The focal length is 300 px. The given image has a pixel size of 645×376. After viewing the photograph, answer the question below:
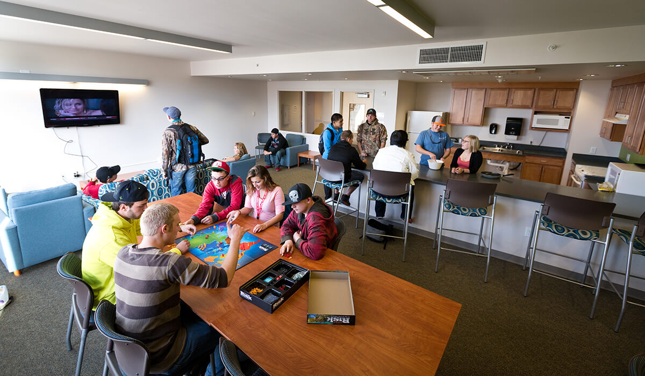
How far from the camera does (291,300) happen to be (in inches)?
63.9

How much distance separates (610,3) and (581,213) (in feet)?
5.41

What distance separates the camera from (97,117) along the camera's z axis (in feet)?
19.5

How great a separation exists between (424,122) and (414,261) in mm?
4444

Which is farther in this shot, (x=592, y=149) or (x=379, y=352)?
(x=592, y=149)

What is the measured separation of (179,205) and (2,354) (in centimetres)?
160

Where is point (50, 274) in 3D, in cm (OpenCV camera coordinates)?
(-288, 91, 322)

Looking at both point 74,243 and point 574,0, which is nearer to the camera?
point 574,0

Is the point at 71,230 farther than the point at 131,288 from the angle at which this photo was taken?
Yes

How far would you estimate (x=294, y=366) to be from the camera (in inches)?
48.5

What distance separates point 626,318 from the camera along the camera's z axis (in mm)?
2689

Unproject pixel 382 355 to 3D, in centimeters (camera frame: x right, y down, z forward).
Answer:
(26, 71, 130)

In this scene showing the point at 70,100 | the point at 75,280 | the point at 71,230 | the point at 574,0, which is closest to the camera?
the point at 75,280

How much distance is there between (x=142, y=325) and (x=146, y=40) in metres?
4.36

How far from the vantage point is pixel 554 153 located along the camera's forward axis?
6.18 metres

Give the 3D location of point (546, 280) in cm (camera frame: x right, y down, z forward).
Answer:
(238, 98, 322)

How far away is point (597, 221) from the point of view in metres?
2.55

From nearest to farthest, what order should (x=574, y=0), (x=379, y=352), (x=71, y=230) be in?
(x=379, y=352), (x=574, y=0), (x=71, y=230)

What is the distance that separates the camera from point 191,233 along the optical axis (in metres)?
2.34

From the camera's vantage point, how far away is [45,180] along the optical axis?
5.53 m

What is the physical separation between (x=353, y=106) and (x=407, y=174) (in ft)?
18.3

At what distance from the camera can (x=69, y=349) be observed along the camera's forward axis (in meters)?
2.28

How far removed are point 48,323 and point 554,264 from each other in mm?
4885
